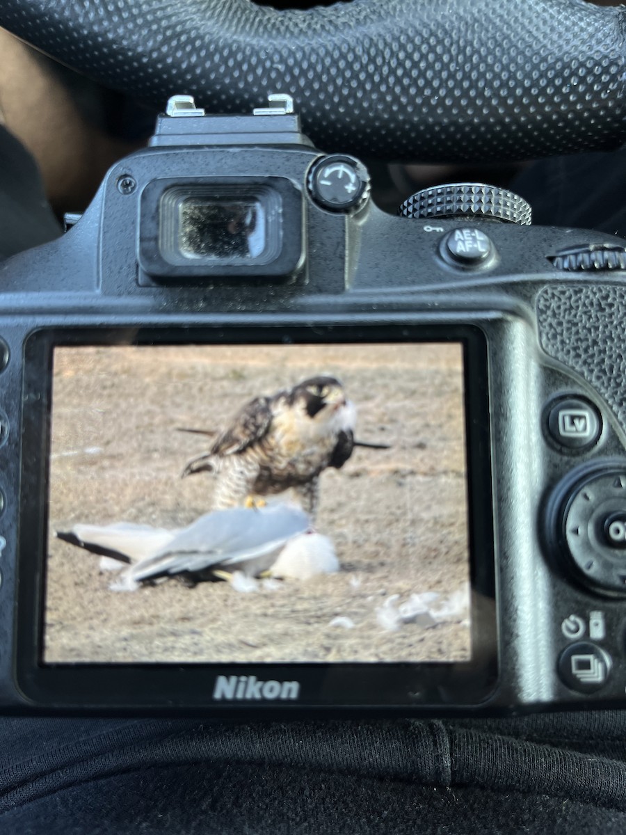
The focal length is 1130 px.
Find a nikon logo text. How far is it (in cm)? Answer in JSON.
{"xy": [254, 688], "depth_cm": 16.8}
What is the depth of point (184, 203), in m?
0.17
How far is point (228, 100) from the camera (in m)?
0.19
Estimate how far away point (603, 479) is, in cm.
17.0
